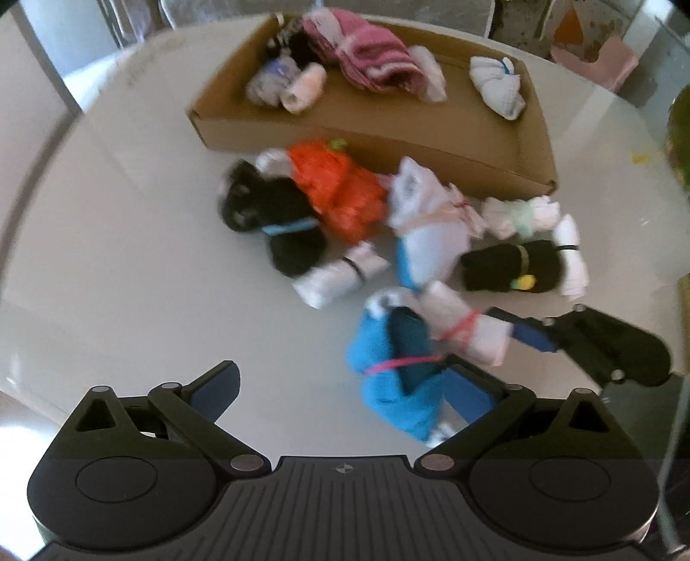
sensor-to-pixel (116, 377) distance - 21.4 centimeters
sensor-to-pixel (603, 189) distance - 28.7 centimeters
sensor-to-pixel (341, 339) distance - 23.0 centimeters
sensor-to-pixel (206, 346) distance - 22.6 centimeters
